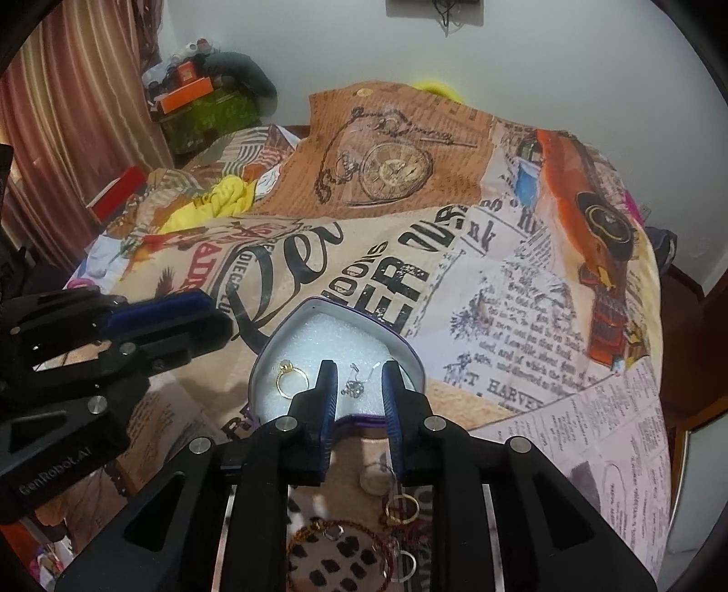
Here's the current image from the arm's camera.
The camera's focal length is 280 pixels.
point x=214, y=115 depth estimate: 109.7 centimeters
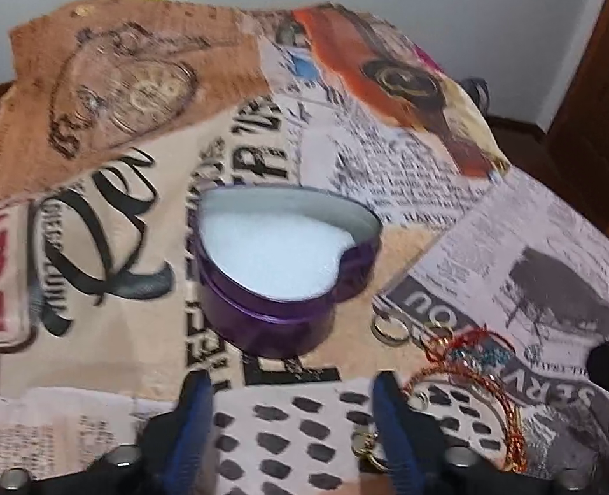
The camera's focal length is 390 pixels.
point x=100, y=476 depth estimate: 6.4 centimeters
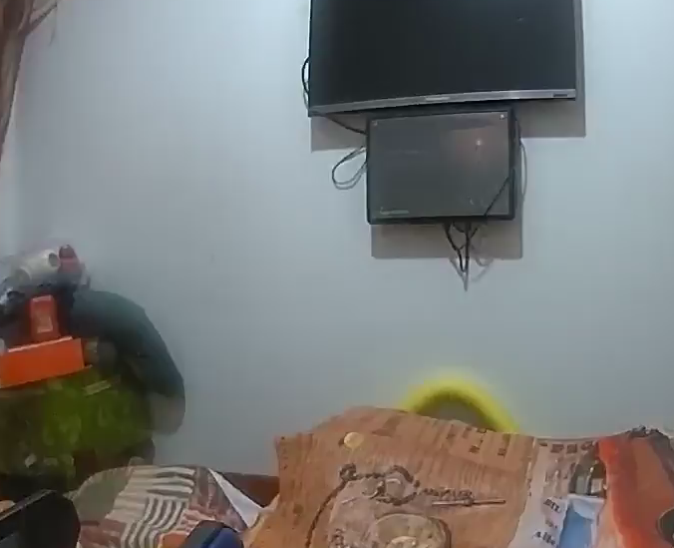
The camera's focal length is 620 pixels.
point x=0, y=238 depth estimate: 219.9 centimeters
